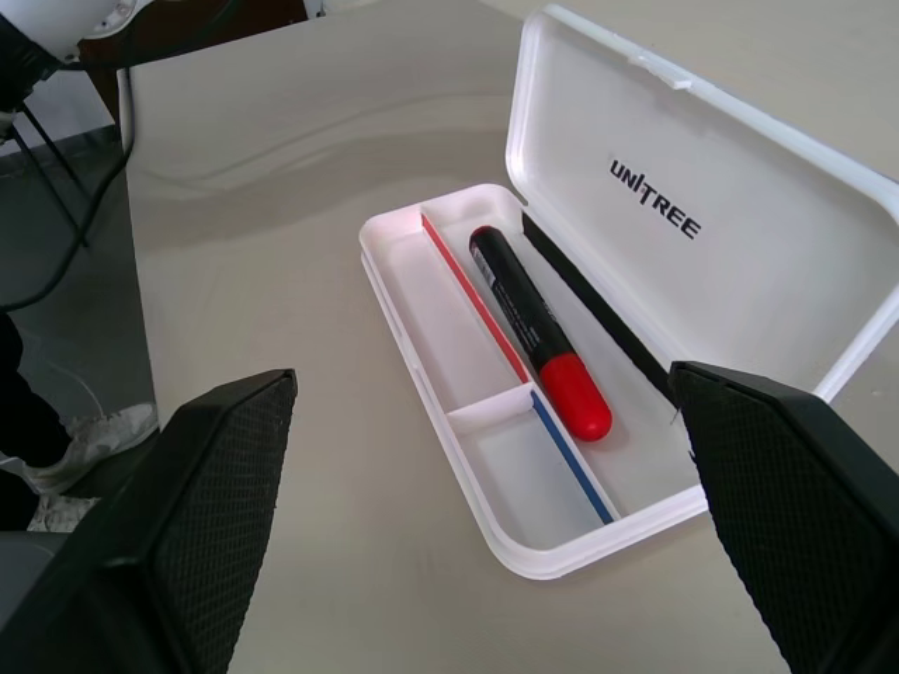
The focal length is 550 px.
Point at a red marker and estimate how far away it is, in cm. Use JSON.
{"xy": [572, 392], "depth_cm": 21.2}
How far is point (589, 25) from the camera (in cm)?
21.9
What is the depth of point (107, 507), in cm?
5.9
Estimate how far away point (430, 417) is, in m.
0.22
